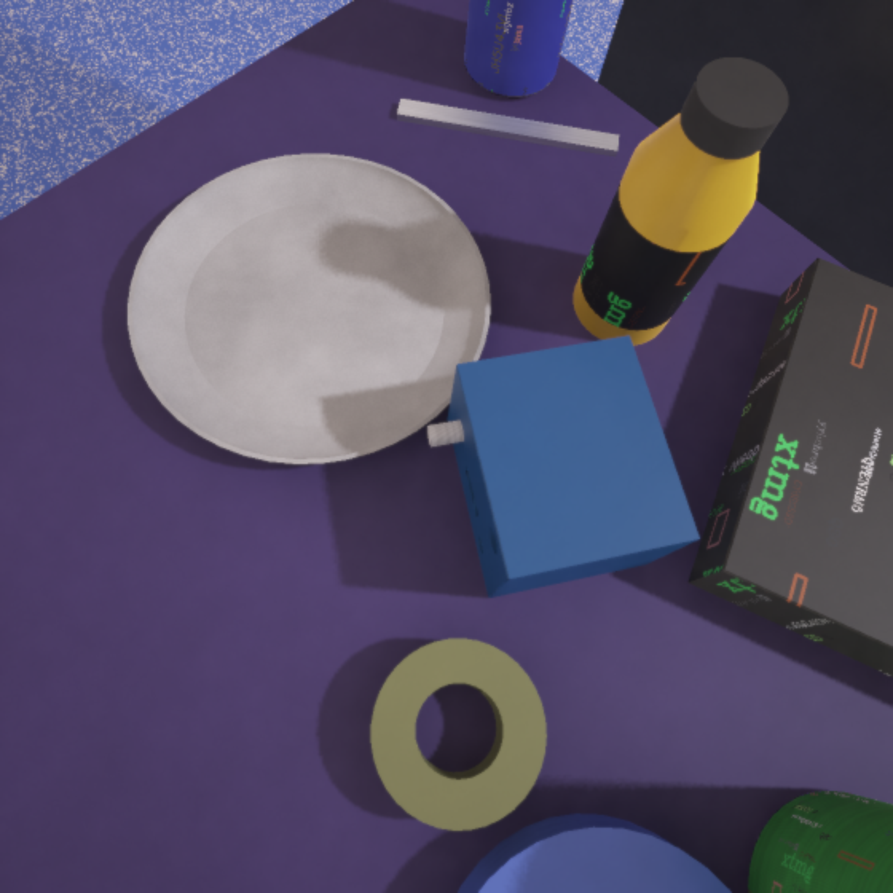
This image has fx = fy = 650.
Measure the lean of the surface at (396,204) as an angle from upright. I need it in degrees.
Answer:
65
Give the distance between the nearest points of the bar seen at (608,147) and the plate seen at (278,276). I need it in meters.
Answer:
0.046
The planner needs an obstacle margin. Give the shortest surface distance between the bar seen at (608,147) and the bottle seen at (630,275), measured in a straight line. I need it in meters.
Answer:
0.069
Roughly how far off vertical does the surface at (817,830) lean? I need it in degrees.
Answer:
0
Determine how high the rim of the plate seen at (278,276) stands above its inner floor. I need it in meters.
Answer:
0.011
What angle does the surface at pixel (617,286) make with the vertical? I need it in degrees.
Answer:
0
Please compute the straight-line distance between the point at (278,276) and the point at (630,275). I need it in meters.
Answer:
0.163
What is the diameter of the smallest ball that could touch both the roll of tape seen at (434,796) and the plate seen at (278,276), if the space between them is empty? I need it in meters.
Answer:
0.081
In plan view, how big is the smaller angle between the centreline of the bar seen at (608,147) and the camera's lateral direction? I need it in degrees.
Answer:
9
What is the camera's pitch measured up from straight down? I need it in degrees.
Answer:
20
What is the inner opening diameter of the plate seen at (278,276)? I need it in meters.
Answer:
0.159
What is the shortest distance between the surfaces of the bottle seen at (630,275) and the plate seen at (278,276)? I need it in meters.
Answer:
0.044
